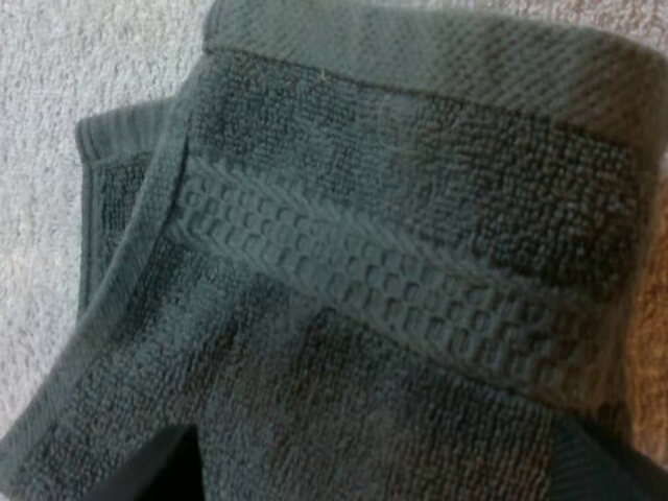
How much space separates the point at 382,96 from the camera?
0.463 ft

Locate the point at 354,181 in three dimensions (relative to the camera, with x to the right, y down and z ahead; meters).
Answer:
(0.003, -0.020, 0.160)

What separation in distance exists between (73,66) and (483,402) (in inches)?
6.71

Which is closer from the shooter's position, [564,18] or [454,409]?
[454,409]

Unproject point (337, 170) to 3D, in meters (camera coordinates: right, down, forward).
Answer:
(-0.001, -0.022, 0.156)

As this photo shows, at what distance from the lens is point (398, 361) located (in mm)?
134

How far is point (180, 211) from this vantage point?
15.5cm

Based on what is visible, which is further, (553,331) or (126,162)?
(126,162)

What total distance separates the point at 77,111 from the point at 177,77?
0.123ft

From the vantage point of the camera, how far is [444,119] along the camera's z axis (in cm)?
15.5

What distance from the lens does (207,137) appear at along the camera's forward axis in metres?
0.153

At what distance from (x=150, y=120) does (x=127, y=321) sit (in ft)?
0.216

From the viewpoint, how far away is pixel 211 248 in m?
0.152

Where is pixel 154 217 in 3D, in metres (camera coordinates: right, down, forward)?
(-0.046, -0.011, 0.157)

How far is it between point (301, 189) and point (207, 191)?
0.077 ft

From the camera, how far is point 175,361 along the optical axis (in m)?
0.153

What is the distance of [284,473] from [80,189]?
128mm

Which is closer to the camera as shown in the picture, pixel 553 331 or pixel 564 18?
pixel 553 331

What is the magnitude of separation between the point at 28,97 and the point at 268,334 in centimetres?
13.4

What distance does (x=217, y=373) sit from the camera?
15.0 cm

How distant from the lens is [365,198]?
0.527 ft
